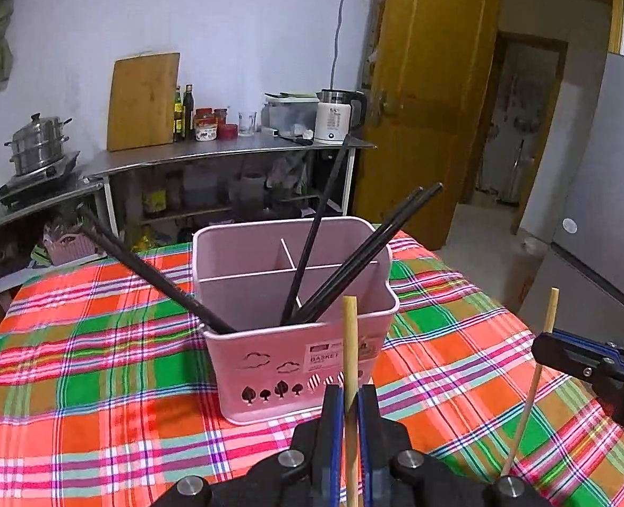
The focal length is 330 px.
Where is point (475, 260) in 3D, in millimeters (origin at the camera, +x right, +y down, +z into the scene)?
(1136, 19, 2094)

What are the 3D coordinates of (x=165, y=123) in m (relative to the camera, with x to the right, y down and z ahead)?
(-0.669, -0.611, 1.301)

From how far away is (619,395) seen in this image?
3.28 inches

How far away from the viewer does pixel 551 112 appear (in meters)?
2.091

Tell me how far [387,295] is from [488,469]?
0.602 ft

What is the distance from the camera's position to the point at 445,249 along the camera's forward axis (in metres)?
2.176

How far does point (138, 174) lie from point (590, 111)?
10.181 ft

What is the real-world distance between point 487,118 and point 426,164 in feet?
6.199

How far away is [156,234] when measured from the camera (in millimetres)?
1504

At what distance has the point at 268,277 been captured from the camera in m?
0.242

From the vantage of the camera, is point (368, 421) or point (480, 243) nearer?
point (368, 421)

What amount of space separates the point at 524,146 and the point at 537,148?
3.970 ft

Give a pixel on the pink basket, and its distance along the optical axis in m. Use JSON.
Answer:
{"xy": [298, 342], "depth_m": 0.222}

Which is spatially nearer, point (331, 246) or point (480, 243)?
point (331, 246)

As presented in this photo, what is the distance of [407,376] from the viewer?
30.7 centimetres

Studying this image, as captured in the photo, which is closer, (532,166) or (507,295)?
(507,295)

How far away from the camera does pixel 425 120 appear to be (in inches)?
62.01

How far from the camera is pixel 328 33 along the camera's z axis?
1465mm
